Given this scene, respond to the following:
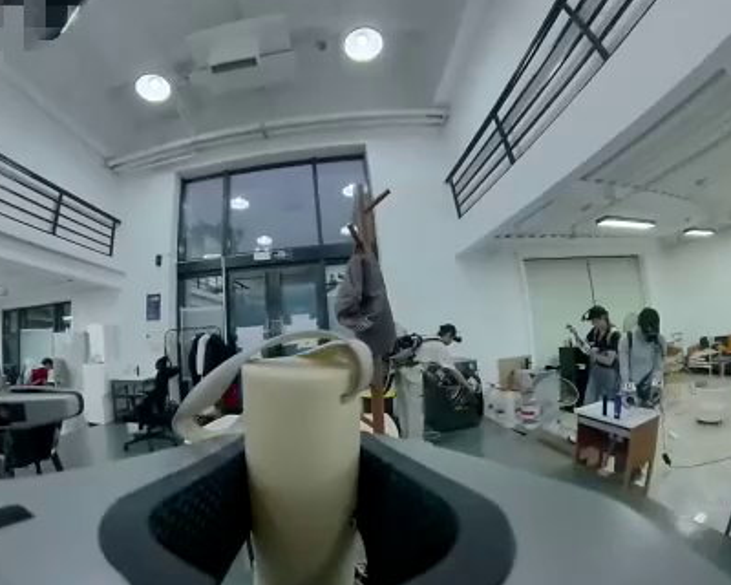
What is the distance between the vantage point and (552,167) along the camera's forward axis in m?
2.017

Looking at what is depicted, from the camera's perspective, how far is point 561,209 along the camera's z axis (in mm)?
2990

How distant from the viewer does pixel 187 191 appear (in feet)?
14.002

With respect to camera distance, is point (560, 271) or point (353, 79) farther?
point (560, 271)

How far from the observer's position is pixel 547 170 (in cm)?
209.3

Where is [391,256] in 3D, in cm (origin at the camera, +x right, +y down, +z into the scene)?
(39.2, -52.1, 407.0)

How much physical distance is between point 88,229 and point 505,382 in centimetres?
694.7

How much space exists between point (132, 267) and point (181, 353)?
5.757ft

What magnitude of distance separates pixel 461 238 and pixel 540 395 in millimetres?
2384

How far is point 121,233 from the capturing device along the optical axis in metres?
3.716

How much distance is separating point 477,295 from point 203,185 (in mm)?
5000

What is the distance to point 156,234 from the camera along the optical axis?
3.795 meters

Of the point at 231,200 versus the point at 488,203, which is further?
the point at 231,200

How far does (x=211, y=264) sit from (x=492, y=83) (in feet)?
15.326

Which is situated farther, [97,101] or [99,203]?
[99,203]

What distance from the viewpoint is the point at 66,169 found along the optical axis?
250.8cm

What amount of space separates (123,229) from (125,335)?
6.408 feet

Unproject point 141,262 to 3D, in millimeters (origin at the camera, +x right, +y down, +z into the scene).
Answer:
(-3725, -557, 3697)

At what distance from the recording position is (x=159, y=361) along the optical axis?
253.9cm

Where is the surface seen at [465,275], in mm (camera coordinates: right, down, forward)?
(1488, -261, 4122)

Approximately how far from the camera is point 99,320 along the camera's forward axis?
11.260ft
